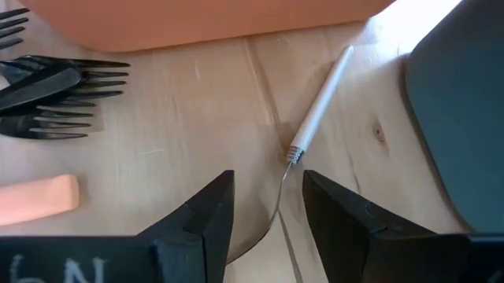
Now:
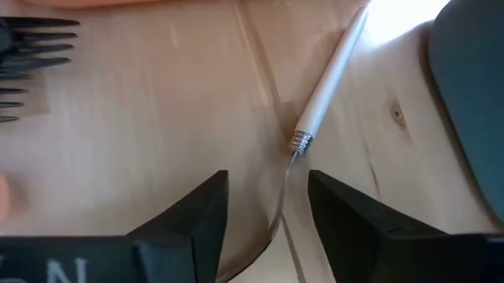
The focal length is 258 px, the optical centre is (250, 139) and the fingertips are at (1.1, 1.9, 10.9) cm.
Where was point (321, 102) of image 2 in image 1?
[313, 120]
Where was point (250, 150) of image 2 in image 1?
[254, 162]
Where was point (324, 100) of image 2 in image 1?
[316, 118]
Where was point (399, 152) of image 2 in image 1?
[379, 163]
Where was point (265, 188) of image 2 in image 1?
[266, 191]
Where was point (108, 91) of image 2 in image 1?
[148, 114]
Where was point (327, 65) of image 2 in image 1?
[319, 91]
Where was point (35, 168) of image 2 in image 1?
[95, 172]
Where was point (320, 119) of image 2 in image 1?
[311, 136]
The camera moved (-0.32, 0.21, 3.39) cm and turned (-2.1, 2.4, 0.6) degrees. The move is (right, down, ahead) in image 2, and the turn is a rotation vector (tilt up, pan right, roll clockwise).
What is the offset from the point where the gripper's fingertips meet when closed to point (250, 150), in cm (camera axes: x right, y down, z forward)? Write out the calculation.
Match in image 1: (254, 162)
Lens distortion: small
Corrected for the turn = (254, 162) rotated by (2.1, -2.4, -0.6) degrees = (243, 153)
Shift in x = 243 - 250 = -7 px, too small to triangulate
Depth by eye ≈ 12.3 cm
Right of the camera = (x - centre x) * depth / focal length = (250 - 250) * 12.3 / 258 = 0.0 cm
Down from the camera = (y - centre y) * depth / focal length = (150 - 139) * 12.3 / 258 = 0.5 cm
Offset = (right, down, depth) - fingertips = (0.0, 0.5, 12.3) - (1.1, 1.9, 10.9) = (-1.1, -1.4, 1.4) cm
Between the fingers? no
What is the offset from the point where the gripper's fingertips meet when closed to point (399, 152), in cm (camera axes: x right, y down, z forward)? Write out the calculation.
Match in image 1: (379, 163)
Lens distortion: small
Corrected for the turn = (379, 163) rotated by (2.1, -2.4, -0.6) degrees = (366, 152)
Shift in x = 366 - 399 = -33 px
Pixels from centre = 366 - 250 = 116 px
Depth = (focal length * move right - pixels from centre * move ahead) / shift = (258 * (-0.32) - 116 * 3.39) / (-33) = (-82.56 - 393.24) / (-33) = -475.8 / (-33) = 14.4 cm
Right of the camera = (x - centre x) * depth / focal length = (399 - 250) * 14.4 / 258 = 8.3 cm
Down from the camera = (y - centre y) * depth / focal length = (152 - 139) * 14.4 / 258 = 0.7 cm
Offset = (right, down, depth) - fingertips = (8.3, 0.7, 14.4) - (1.1, 1.9, 10.9) = (7.2, -1.2, 3.5) cm
Between the fingers? no
